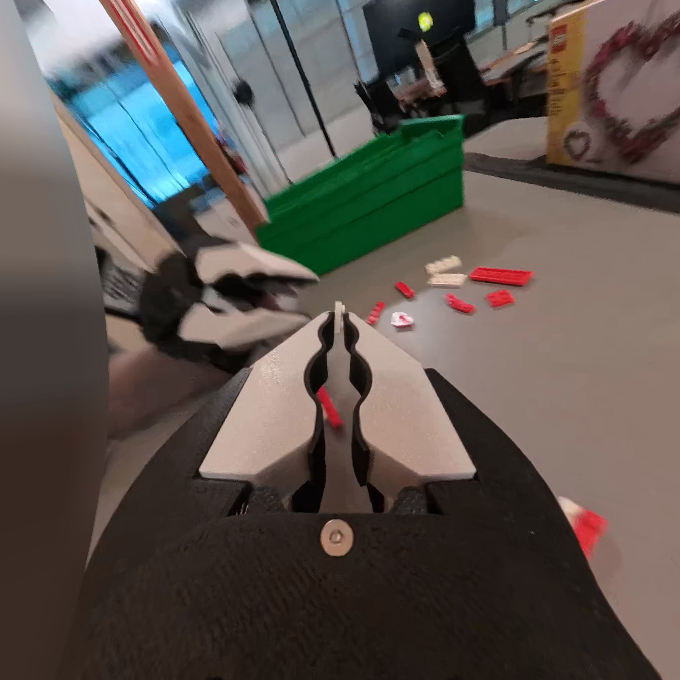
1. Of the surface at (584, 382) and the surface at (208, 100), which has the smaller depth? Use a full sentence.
Comparing the surface at (584, 382) with the surface at (208, 100), the nearer to the camera is the surface at (584, 382).
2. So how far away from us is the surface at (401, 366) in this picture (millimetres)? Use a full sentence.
The z-distance from the camera to the surface at (401, 366) is 97 millimeters.
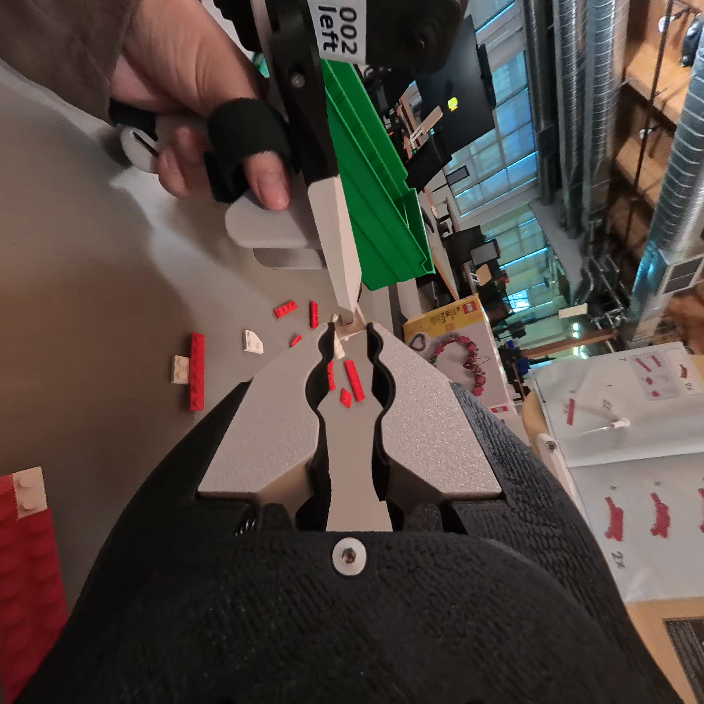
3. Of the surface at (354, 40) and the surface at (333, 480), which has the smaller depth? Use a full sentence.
Comparing the surface at (354, 40) with the surface at (333, 480), the nearer to the camera is the surface at (354, 40).
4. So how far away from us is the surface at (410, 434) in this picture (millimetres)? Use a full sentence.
The z-distance from the camera to the surface at (410, 434) is 78 millimeters.
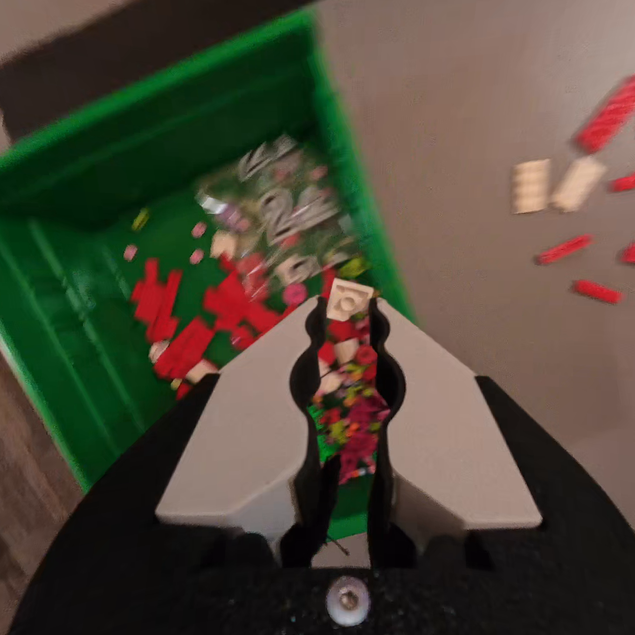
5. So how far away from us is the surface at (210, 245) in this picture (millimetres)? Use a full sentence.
The z-distance from the camera to the surface at (210, 245) is 293 millimeters.
